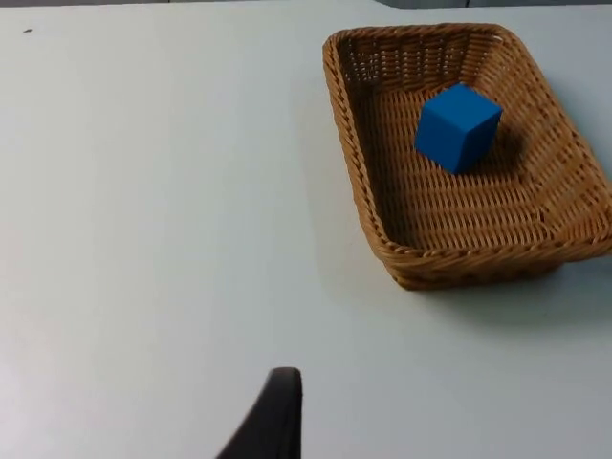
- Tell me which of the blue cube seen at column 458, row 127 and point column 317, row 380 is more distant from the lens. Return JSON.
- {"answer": "blue cube seen at column 458, row 127"}
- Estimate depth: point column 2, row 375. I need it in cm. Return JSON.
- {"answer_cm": 42.5}
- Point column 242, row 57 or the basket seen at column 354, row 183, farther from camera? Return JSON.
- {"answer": "point column 242, row 57"}
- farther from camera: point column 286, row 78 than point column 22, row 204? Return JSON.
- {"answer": true}
